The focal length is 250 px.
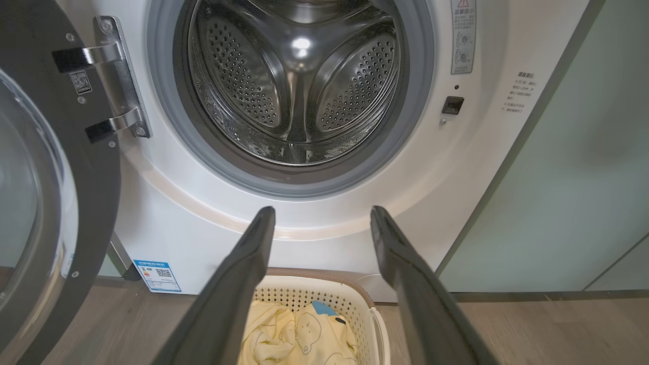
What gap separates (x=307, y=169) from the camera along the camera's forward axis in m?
0.40

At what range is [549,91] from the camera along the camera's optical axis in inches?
10.90

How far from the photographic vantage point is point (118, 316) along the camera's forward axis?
1.696 ft

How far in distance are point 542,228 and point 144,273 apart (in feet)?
2.47

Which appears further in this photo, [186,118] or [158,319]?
[158,319]

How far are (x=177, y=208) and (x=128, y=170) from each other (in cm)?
8.4

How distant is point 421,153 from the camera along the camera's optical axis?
342 mm

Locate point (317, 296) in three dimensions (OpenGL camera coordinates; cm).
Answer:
(-1.3, -23.7, -49.1)

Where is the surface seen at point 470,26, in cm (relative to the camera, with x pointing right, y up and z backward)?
(15.2, 15.6, -25.0)

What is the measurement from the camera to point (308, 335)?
0.45 metres

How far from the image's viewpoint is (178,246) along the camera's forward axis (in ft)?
1.43

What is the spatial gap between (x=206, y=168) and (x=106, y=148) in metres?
0.11

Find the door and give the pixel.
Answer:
(45, 203)

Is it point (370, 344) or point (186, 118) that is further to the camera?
point (370, 344)

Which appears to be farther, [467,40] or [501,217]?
[501,217]

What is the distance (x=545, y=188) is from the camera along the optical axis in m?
0.37

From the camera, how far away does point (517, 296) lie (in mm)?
622

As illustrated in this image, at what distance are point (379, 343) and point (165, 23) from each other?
49.8 cm
